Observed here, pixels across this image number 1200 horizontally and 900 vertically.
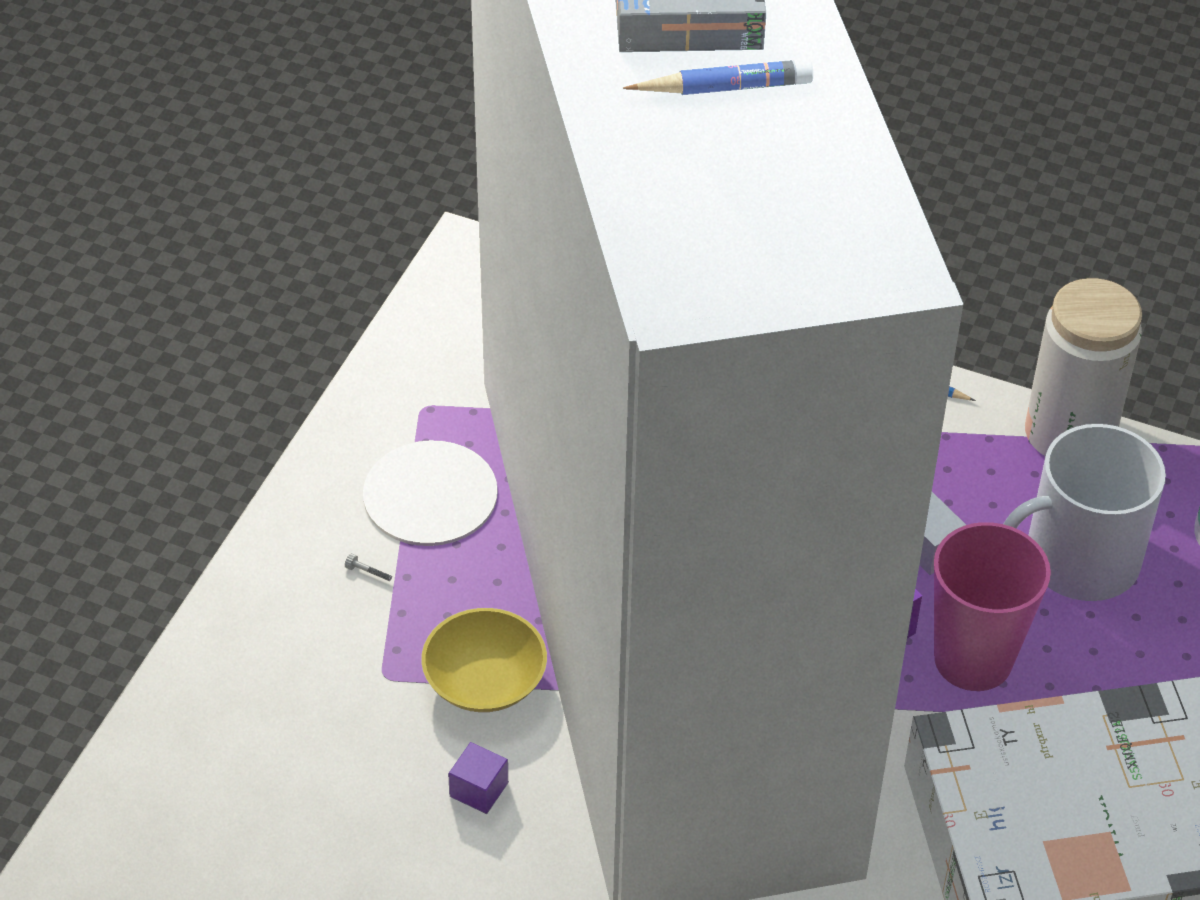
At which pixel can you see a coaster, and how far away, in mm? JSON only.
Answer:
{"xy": [430, 493], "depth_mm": 1954}

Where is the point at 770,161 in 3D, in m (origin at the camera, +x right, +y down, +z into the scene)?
(0.093, -0.158, 1.390)

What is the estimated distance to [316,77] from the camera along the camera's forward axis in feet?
10.644

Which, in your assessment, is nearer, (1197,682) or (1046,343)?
(1197,682)

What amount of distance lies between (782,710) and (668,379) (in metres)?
0.326

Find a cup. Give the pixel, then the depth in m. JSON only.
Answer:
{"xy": [989, 582], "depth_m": 1.840}

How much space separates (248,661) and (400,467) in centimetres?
21.0

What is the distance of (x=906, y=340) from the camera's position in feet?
4.363

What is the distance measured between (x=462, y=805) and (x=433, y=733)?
65 millimetres

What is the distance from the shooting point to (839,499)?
1.418 meters

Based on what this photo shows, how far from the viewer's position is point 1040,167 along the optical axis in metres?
3.148

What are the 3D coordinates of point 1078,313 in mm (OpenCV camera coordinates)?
(356, -102, 1895)

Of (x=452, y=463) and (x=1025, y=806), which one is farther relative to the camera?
(x=452, y=463)

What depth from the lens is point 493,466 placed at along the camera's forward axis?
6.490ft

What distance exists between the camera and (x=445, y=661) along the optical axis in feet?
6.042

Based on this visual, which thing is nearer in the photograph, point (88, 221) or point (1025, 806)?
point (1025, 806)

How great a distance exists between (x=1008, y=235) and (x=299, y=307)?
2.803 feet

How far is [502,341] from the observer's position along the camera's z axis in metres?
1.864

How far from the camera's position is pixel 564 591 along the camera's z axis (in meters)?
1.718
